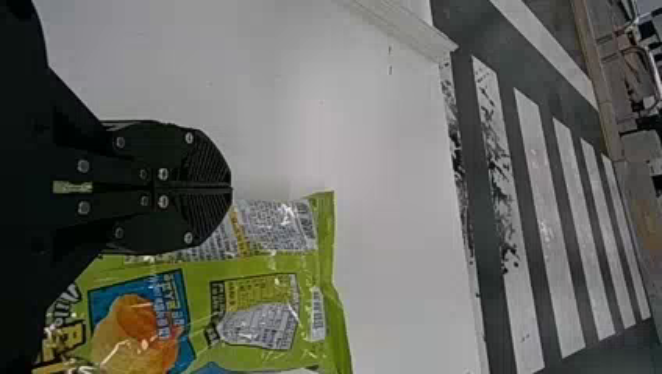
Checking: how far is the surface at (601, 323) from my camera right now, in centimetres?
I'd say 321 cm.
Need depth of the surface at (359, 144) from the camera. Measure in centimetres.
44 cm or so.
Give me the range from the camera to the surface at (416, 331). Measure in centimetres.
It's 42 cm away.
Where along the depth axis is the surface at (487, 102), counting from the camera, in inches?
That's 103 in.
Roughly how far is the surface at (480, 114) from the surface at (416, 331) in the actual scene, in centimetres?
roughly 235 cm
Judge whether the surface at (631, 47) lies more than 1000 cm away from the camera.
no
